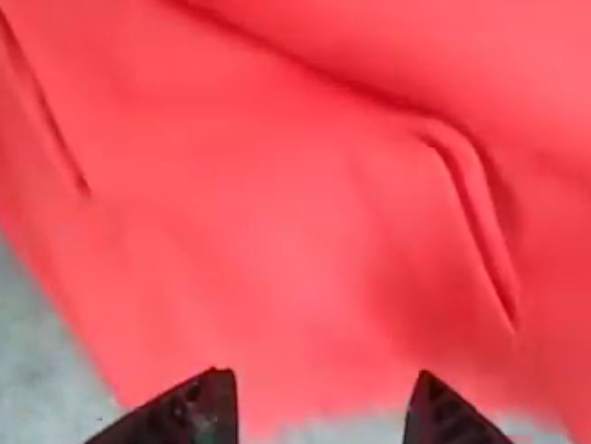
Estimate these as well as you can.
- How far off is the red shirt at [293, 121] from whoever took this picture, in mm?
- Close to 168 mm.
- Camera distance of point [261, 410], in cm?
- I'd say 20.5 cm.
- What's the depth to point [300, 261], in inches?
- It's roughly 7.0 in from the lens.
